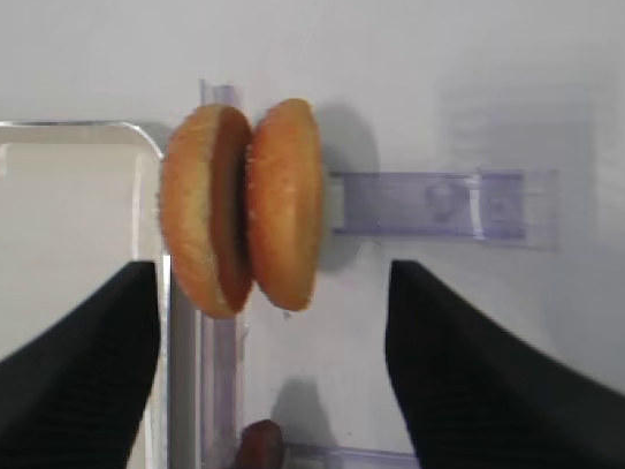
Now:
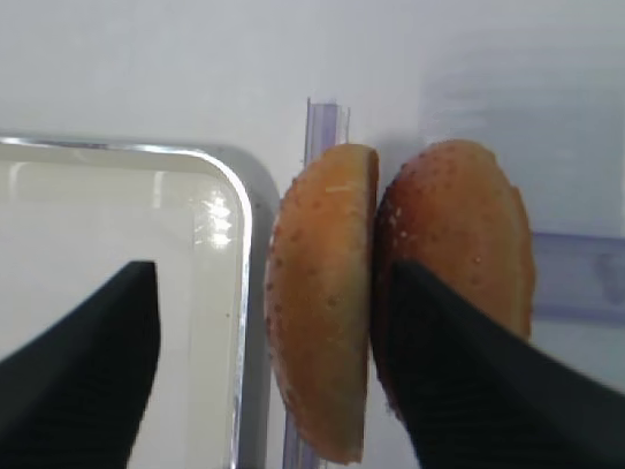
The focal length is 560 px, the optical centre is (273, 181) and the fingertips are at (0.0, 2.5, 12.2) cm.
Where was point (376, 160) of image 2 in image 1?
[243, 118]
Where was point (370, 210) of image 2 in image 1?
[216, 140]
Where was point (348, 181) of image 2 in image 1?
[204, 123]
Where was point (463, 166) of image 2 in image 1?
[284, 113]
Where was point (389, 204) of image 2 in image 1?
[247, 146]
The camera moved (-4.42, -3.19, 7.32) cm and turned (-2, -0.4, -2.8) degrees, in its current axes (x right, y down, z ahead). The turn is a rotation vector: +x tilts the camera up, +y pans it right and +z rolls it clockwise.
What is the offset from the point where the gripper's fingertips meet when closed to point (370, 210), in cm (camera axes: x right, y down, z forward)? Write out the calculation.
In image 1: (216, 140)
Lens distortion: small
Without the rotation = (216, 140) rotated by (2, 0.4, 2.8) degrees = (222, 118)
Disparity in x = 222 − 370 = -148 px
Pixels from centre = 222 − 273 = -51 px
Depth = (focal length × move right − pixels from centre × move ahead) ÷ disparity = (560 × (-4.42) − (-51) × 7.32) ÷ (-148) = (-2475.2 − (-373.32)) ÷ (-148) = -2101.88 ÷ (-148) = 14.2 cm
Right of the camera = (x − centre x) × depth ÷ focal length = (370 − 273) × 14.2 ÷ 560 = 2.5 cm
Down from the camera = (y − centre y) × depth ÷ focal length = (210 − 181) × 14.2 ÷ 560 = 0.7 cm
From the fingertips = (right, down, depth) − fingertips = (2.5, 0.7, 14.2) − (0.0, 2.5, 12.2) = (2.5, -1.8, 2.0) cm
Between the fingers? no
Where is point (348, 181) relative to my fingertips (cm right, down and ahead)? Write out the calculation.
In image 1: (204, 123)
Lens distortion: small
Without the rotation = (204, 123) rotated by (2, 0.4, 2.8) degrees = (211, 100)
Disparity in x = 211 − 348 = -137 px
Pixels from centre = 211 − 273 = -62 px
Depth = (focal length × move right − pixels from centre × move ahead) ÷ disparity = (560 × (-4.42) − (-62) × 7.32) ÷ (-137) = (-2475.2 − (-453.84)) ÷ (-137) = -2021.36 ÷ (-137) = 14.8 cm
Right of the camera = (x − centre x) × depth ÷ focal length = (348 − 273) × 14.8 ÷ 560 = 2.0 cm
Down from the camera = (y − centre y) × depth ÷ focal length = (181 − 181) × 14.8 ÷ 560 = 0.0 cm
From the fingertips = (right, down, depth) − fingertips = (2.0, 0.0, 14.8) − (0.0, 2.5, 12.2) = (2.0, -2.5, 2.6) cm
Between the fingers? no
